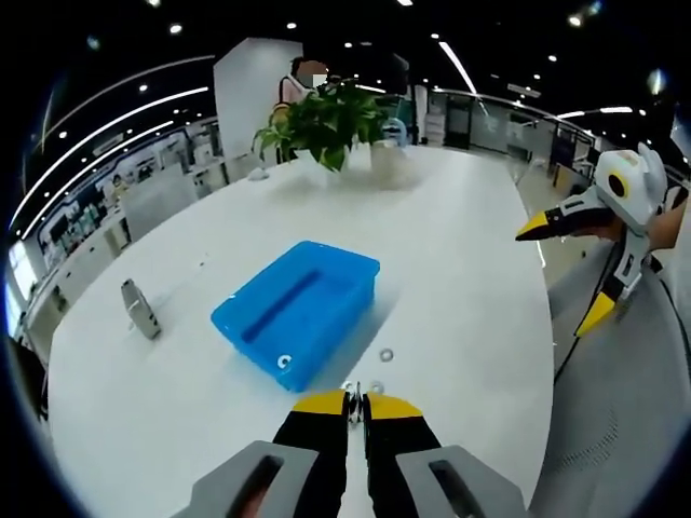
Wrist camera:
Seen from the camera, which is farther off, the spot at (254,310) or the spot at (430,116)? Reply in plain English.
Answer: the spot at (430,116)
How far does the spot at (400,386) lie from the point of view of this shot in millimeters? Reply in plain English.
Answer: Close to 200 mm.
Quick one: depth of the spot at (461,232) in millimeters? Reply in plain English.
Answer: Depth: 412 mm.
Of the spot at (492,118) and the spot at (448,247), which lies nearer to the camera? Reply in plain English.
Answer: It looks like the spot at (448,247) is nearer.
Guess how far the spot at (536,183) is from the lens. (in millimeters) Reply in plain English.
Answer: 3646 mm, roughly.
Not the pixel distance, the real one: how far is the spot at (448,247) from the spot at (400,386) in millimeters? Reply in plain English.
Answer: Close to 263 mm.
